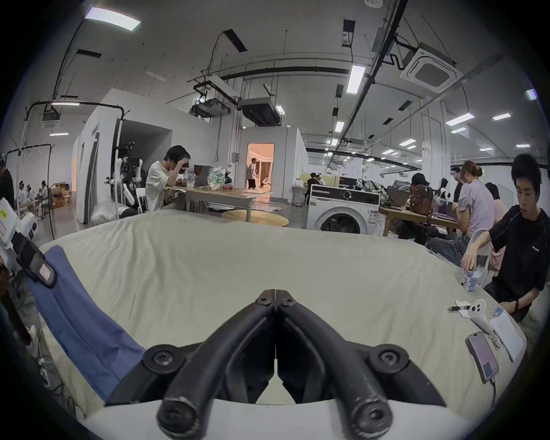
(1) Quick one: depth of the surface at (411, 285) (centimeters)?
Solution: 38.5 cm
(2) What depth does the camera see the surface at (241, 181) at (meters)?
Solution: 6.468 m
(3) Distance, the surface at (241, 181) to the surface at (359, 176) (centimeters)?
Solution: 559.9 cm
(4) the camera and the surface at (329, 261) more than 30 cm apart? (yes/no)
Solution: Yes
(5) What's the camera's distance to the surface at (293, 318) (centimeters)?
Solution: 7.3 cm
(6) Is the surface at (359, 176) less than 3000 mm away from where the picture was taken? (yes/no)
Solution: No
